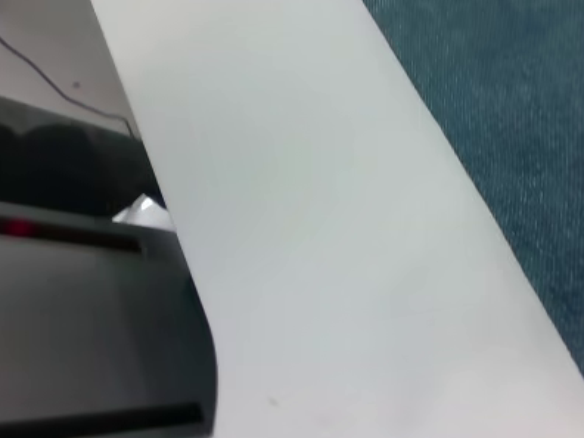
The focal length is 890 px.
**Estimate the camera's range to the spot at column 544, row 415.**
22.3 cm, roughly.

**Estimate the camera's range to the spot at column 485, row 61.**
24.0 cm, roughly.

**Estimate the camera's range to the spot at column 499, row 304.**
23.2 cm, roughly.

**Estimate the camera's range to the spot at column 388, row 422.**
24.4 cm, roughly.

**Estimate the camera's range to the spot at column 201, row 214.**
28.6 cm, roughly.

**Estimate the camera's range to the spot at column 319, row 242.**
26.2 cm, roughly.

